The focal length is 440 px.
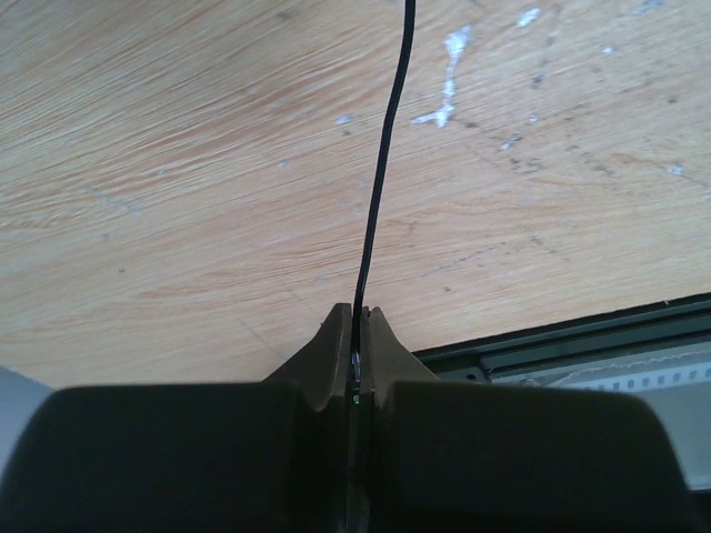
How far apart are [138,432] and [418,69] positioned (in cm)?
16.0

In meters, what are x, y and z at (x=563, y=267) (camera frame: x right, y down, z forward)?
(0.119, 0.000, 0.248)

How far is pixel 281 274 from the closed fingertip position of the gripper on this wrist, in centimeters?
11.4

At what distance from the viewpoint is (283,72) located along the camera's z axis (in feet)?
0.533

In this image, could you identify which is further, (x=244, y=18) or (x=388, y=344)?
(x=244, y=18)

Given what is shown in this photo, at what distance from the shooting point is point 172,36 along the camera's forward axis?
15.2 cm

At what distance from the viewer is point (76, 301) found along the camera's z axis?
0.282 metres

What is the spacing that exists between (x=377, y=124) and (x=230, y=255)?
11.5cm

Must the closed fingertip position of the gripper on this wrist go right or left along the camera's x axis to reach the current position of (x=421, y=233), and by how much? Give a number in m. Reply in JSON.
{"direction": "right", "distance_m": 0.041}

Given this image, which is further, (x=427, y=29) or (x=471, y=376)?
(x=471, y=376)

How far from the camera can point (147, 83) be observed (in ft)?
0.546

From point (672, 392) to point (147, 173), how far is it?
43.3 centimetres

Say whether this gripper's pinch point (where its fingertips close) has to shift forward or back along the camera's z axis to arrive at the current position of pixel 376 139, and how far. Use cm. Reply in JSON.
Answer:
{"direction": "forward", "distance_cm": 3.4}

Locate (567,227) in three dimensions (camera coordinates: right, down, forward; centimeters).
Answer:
(10.9, -2.1, 22.3)

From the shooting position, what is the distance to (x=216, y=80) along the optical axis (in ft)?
0.541

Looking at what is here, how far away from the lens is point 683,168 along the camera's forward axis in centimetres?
19.3

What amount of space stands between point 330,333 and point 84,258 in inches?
8.01

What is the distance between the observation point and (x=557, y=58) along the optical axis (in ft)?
0.513

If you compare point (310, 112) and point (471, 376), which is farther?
point (471, 376)

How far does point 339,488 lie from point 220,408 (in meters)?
0.041

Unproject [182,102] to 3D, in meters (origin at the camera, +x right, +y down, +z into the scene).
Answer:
(-0.069, -0.066, 0.172)

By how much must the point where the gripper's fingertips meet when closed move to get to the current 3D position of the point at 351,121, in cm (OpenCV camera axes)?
(0.4, -7.8, 2.8)

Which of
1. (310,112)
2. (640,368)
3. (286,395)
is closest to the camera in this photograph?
(286,395)

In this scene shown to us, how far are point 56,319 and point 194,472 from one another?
13.14 inches

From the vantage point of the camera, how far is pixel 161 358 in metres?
0.340

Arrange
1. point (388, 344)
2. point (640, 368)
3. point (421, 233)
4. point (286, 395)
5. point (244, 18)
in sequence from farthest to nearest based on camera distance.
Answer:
point (640, 368)
point (421, 233)
point (244, 18)
point (388, 344)
point (286, 395)

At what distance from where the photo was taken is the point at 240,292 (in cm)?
27.1
